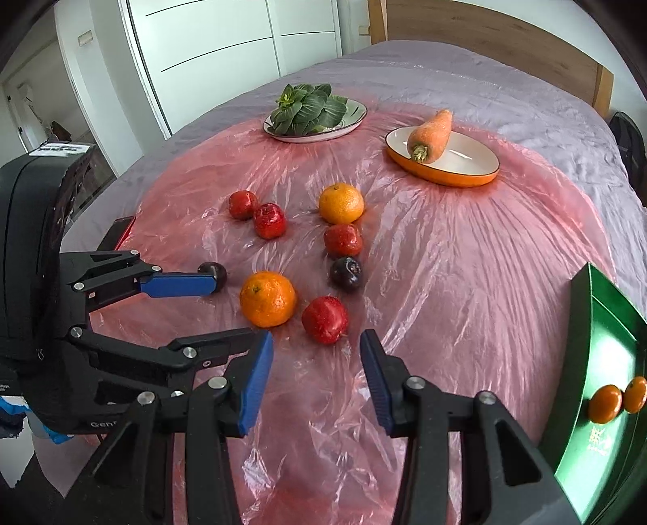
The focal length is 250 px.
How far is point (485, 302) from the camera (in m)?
0.162
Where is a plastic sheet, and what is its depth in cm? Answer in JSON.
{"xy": [468, 274], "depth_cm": 17.9}
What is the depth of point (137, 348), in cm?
9.1
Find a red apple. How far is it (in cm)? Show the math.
Position in the image: (324, 318)
Endpoints: (310, 302), (340, 335)
Size in the image = sqrt((340 - 310)^2 + (335 - 302)^2) = 45 px
Actual size: about 3.1 cm
Distance from the camera = focal length * actual size / size in the image = 250 * 3.1 / 45 = 17.2 cm
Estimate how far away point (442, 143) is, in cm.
26.9
